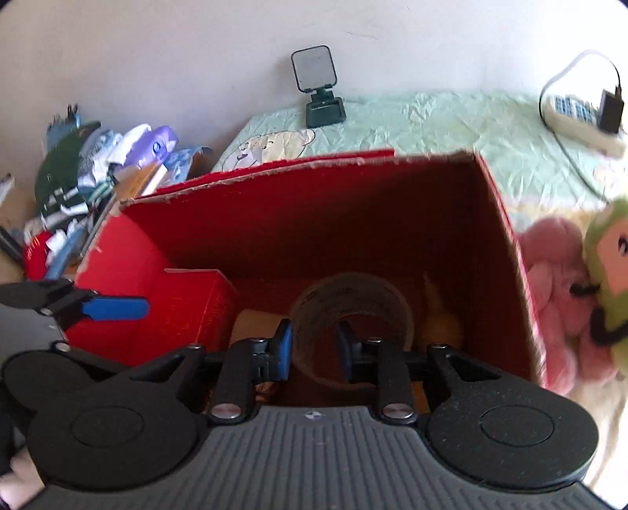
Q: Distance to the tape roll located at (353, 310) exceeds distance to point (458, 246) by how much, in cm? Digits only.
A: 3.2
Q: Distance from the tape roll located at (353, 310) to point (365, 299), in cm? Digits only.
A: 2.1
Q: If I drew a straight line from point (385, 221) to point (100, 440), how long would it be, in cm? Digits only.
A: 19.3
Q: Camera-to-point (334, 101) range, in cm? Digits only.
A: 48.9
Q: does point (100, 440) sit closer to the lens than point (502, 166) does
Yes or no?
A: Yes
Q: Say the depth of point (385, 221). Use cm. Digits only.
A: 19.6
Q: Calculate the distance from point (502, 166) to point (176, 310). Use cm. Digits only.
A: 40.0
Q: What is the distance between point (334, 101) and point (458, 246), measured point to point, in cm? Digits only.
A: 40.7
